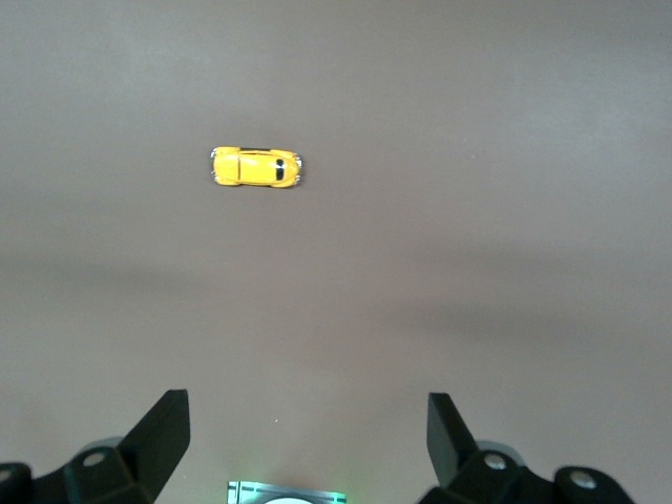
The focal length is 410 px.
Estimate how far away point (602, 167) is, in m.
0.515
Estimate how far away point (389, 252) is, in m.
0.550
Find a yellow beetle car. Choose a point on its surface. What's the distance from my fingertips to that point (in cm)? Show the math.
Where the fingertips would meet: pixel (311, 401), depth ≈ 16.4 cm
Yellow beetle car: pixel (236, 165), depth ≈ 49.4 cm
Ahead = object depth - fingertip depth = 49.4 - 16.4 = 33.0 cm
Right of the fingertips ≈ -11.3 cm
Down from the fingertips ≈ -16.7 cm
Total distance = √(ahead² + right² + down²) = √(33.0² + (-11.3)² + (-16.7)²) = 38.7 cm
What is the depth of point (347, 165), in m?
0.522
